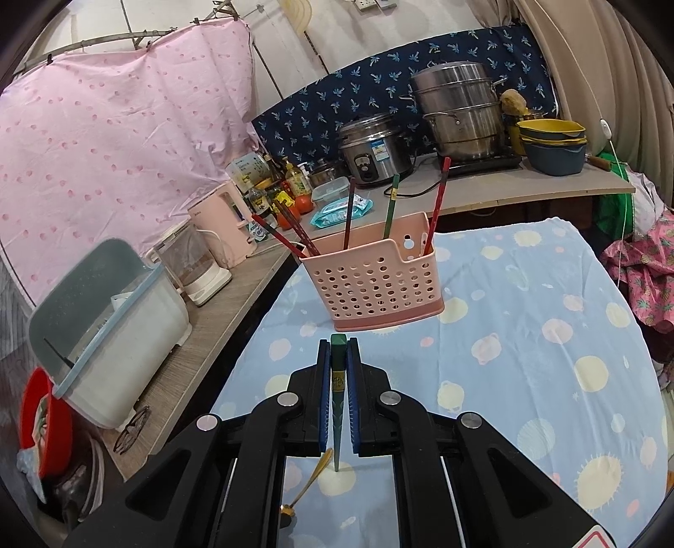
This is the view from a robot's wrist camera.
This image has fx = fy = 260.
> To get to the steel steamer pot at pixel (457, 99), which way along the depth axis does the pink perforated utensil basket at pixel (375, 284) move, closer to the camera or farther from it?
farther
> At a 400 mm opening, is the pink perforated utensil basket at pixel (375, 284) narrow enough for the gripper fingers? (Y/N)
Y
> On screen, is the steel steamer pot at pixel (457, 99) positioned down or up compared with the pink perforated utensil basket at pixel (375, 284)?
up
